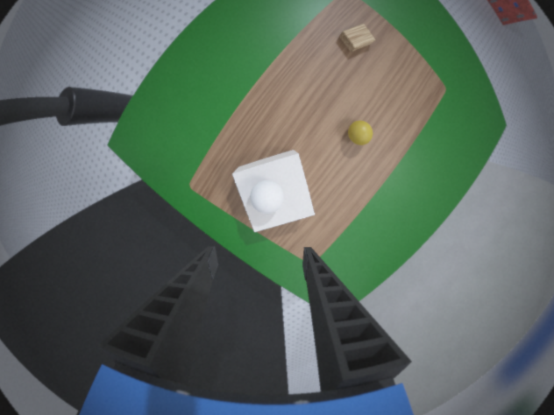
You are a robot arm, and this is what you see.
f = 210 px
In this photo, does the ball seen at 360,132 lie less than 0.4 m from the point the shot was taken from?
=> yes
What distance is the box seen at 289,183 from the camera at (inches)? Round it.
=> The box seen at 289,183 sits 11 in from the camera.
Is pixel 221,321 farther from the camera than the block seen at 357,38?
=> yes
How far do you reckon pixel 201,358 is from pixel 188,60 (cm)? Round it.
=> The real-world distance between pixel 201,358 and pixel 188,60 is approximately 57 cm.
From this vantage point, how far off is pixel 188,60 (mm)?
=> The camera is separated from pixel 188,60 by 256 mm.
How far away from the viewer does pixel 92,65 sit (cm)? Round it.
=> The camera is separated from pixel 92,65 by 71 cm.
